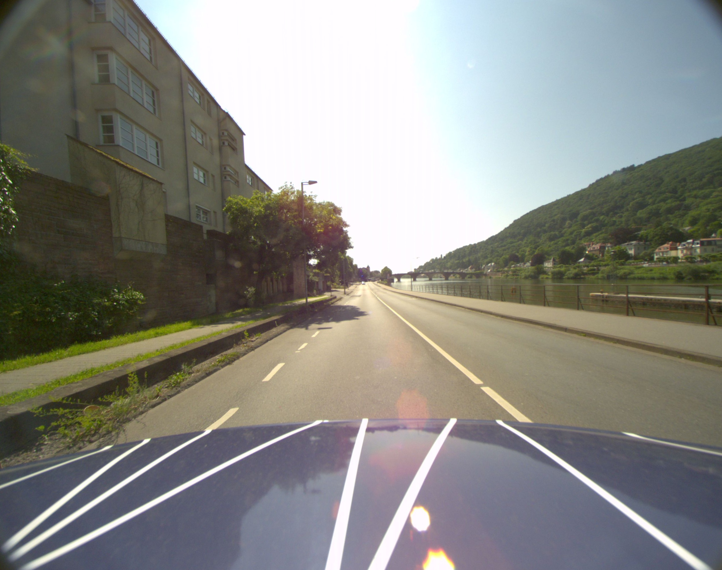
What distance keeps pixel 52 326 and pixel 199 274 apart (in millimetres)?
7546

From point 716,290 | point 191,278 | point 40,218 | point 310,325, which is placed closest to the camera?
point 716,290

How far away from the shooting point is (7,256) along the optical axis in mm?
6219

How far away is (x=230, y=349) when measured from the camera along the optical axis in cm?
667

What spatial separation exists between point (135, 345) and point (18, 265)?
10.4 ft

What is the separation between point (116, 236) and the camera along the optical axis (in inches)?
350

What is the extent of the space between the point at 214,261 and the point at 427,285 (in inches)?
1117

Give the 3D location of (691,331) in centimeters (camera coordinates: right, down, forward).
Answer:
(850, 120, 652)

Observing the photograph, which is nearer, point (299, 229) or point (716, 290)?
point (716, 290)

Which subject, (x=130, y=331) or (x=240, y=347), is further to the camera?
(x=130, y=331)

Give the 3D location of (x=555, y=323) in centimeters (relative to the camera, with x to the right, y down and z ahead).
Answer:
(703, 137, 923)

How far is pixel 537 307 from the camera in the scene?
43.8ft

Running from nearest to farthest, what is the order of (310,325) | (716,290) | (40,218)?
1. (716,290)
2. (40,218)
3. (310,325)

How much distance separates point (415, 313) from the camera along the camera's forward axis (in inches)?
573

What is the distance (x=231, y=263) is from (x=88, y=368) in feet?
40.7

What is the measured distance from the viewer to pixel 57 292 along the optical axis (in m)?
6.55

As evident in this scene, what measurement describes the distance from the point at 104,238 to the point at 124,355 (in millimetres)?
4884

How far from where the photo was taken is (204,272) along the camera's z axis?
45.7ft

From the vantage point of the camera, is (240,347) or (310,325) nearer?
(240,347)

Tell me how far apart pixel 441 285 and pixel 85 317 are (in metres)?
28.0

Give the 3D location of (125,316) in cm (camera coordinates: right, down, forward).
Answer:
(-735, 99, 828)

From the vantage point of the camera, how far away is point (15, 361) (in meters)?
5.72

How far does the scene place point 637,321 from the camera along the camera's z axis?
8.23 meters
